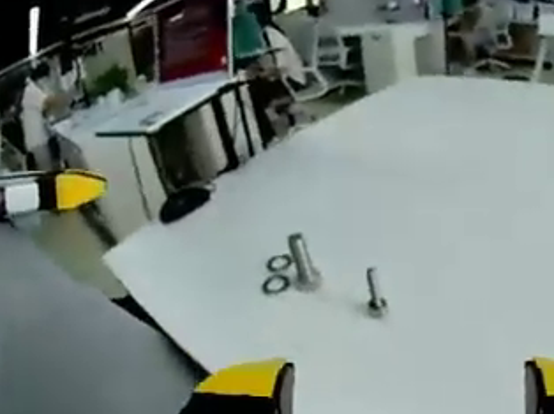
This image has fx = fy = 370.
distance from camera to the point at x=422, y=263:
0.40 metres.
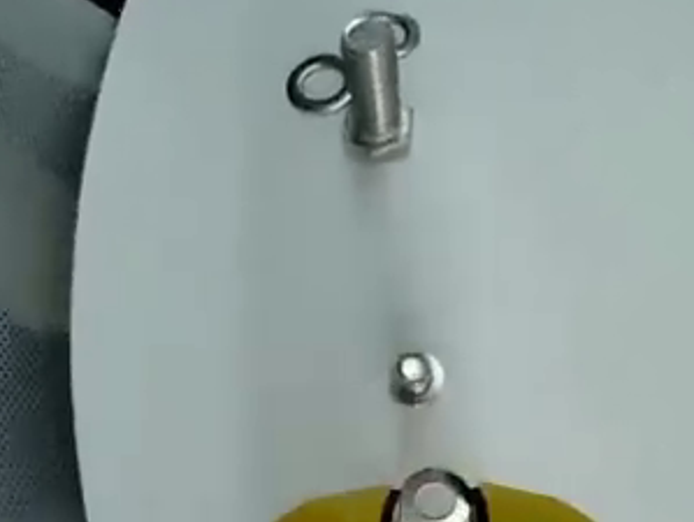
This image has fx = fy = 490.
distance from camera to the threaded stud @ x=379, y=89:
0.17 metres.
